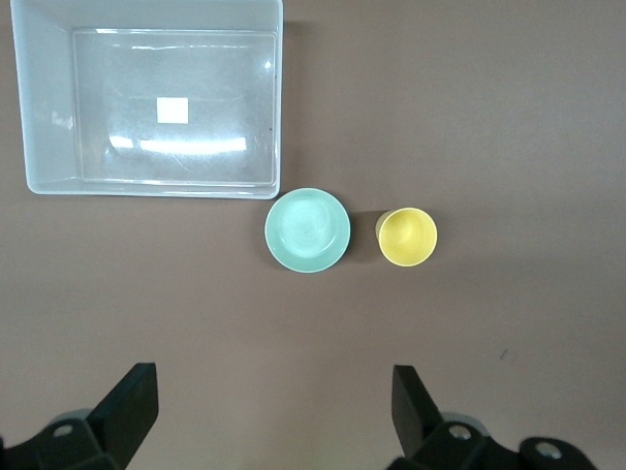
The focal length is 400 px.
From the current fingertip position, the mint-green bowl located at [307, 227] is reached by moving 2 cm right, 4 cm up and 45 cm forward.
